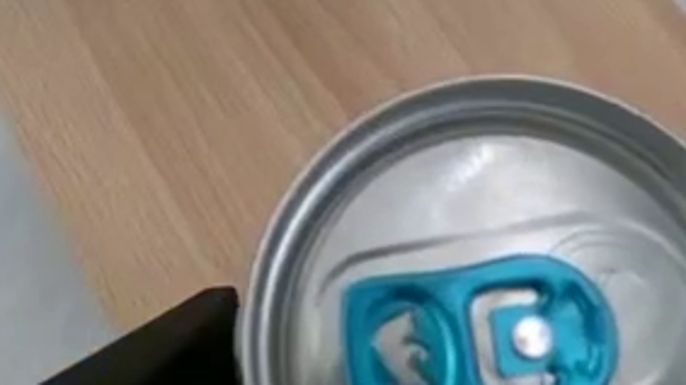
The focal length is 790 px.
farthest of the spot at (389, 221) and the spot at (224, 136) = the spot at (224, 136)
d_depth(the spot at (141, 168), the spot at (355, 253)) = 11.8cm
the spot at (556, 66) camera depth = 23.4cm
camera depth of the spot at (432, 219) = 9.4cm
point-to-point distance the spot at (556, 66)–the spot at (141, 168) = 12.2cm
the spot at (359, 318) z-depth = 8.8cm
